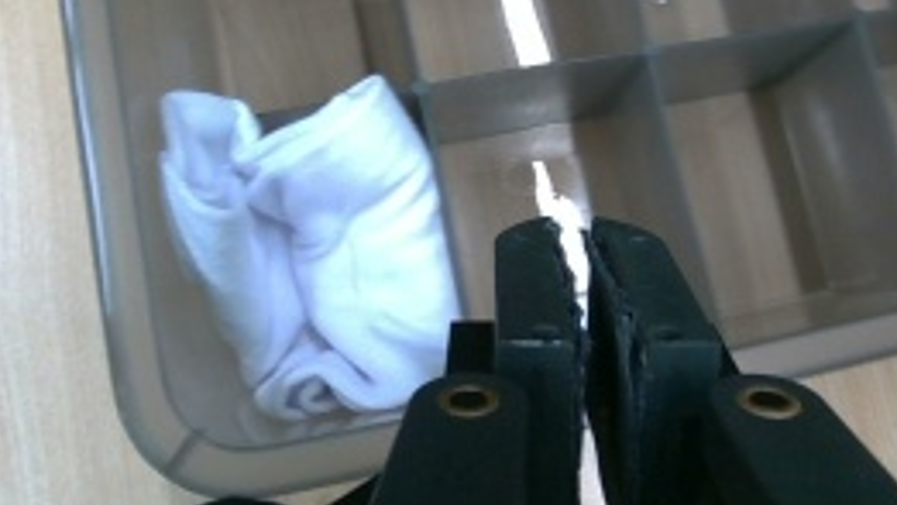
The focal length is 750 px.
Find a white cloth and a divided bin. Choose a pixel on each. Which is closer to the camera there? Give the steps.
White cloth: at (304, 262), depth ≈ 18.1 cm
Divided bin: at (104, 166), depth ≈ 14.5 cm
Depths: 14.5 < 18.1
Closer: divided bin
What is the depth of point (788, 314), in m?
0.226
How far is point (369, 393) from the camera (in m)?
0.176
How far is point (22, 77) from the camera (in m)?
0.227
